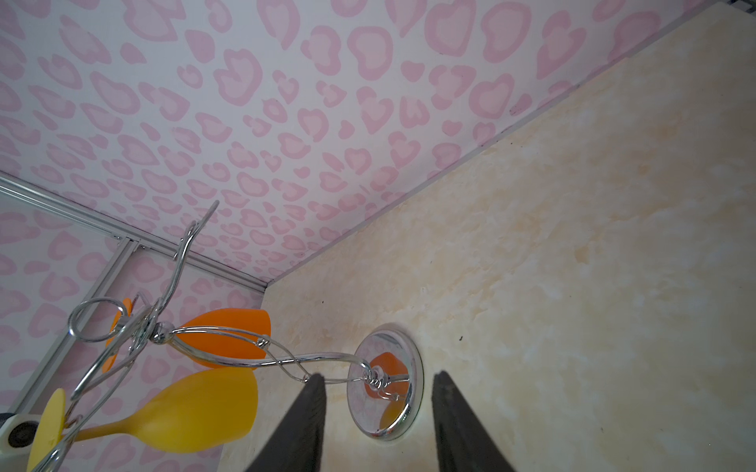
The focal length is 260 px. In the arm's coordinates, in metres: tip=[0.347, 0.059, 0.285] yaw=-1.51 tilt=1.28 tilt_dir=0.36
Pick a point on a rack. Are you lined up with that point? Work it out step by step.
Rack: at (245, 359)
Where the gripper would land if lowered straight down: (575, 437)
Offset right in the picture: about -0.264 m
Offset up in the picture: about 0.075 m
Picture right, in the arm's axes = (cos(yaw), sin(yaw)) = (cos(-1.51), sin(-1.51)) = (0.061, -0.998)
Picture up, in the arm's axes = (-sin(yaw), cos(yaw)) = (0.998, 0.061)
Move = offset right * picture right + offset up * picture up = -0.264 * (0.061, -0.998) + 0.075 * (0.998, 0.061) = (0.059, 0.268) m
Goal = tip + move = (0.347, 0.059) + (0.059, 0.268) = (0.406, 0.327) m
Distance to move = sqrt(0.059^2 + 0.268^2) = 0.274 m
Lined up (within 0.02 m)? 0.274 >= 0.02, so no
